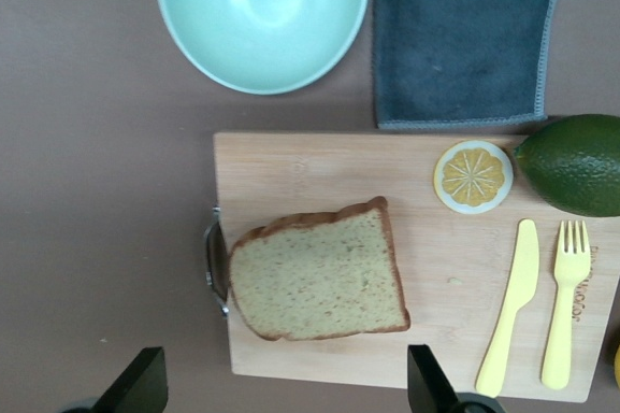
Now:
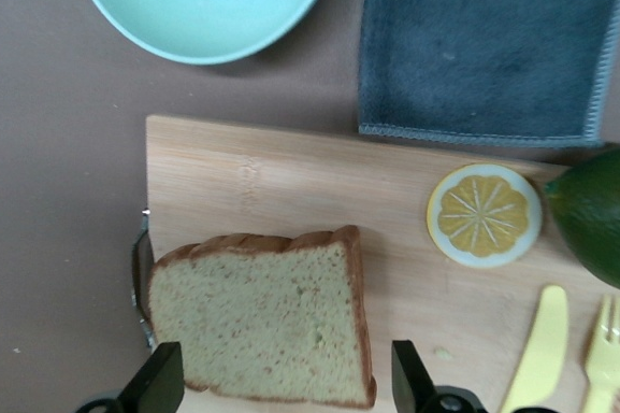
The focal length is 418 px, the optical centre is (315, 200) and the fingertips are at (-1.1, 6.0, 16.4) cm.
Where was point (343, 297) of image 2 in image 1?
[381, 248]
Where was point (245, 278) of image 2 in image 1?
[306, 245]
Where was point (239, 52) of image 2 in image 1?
[293, 84]
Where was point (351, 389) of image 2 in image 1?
[393, 317]
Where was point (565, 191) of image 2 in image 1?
[527, 153]
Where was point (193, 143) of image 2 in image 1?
[254, 150]
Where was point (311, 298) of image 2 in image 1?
[357, 253]
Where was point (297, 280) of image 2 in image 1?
[346, 241]
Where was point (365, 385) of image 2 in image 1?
[403, 312]
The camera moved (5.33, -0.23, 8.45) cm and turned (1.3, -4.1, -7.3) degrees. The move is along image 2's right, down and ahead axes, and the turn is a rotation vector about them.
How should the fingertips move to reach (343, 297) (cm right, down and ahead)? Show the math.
Match in image 1: (381, 248)
Lens distortion: small
With the camera's turn undone = (381, 248) rotated by (-1.3, 4.1, 7.3) degrees = (405, 268)
Shift in x = 405 - 343 = 62 px
Pixels from centre = 405 - 315 = 90 px
Depth = (focal length * move right - pixels from centre * move ahead) / shift = (418 * 5.33 - 90 * 8.45) / 62 = (2227.94 - 760.5) / 62 = 1467.44 / 62 = 23.7 cm
Right of the camera = (x - centre x) * depth / focal length = (343 - 315) * 23.7 / 418 = 1.6 cm
Down from the camera = (y - centre y) * depth / focal length = (297 - 200) * 23.7 / 418 = 5.5 cm
Offset = (right, down, depth) - fingertips = (1.6, 5.5, 23.7) - (-1.1, 6.0, 16.4) = (2.7, -0.5, 7.3) cm
Is that point where the fingertips would close? no
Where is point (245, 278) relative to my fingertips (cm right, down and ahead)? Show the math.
Match in image 1: (306, 245)
Lens distortion: small
With the camera's turn undone = (306, 245) rotated by (-1.3, 4.1, 7.3) degrees = (330, 255)
Shift in x = 330 - 245 = 85 px
Pixels from centre = 330 - 315 = 15 px
Depth = (focal length * move right - pixels from centre * move ahead) / shift = (418 * 5.33 - 15 * 8.45) / 85 = (2227.94 - 126.75) / 85 = 2101.19 / 85 = 24.7 cm
Right of the camera = (x - centre x) * depth / focal length = (245 - 315) * 24.7 / 418 = -4.1 cm
Down from the camera = (y - centre y) * depth / focal length = (278 - 200) * 24.7 / 418 = 4.6 cm
Offset = (right, down, depth) - fingertips = (-4.1, 4.6, 24.7) - (-1.1, 6.0, 16.4) = (-3.0, -1.4, 8.3) cm
Is that point where the fingertips would close? no
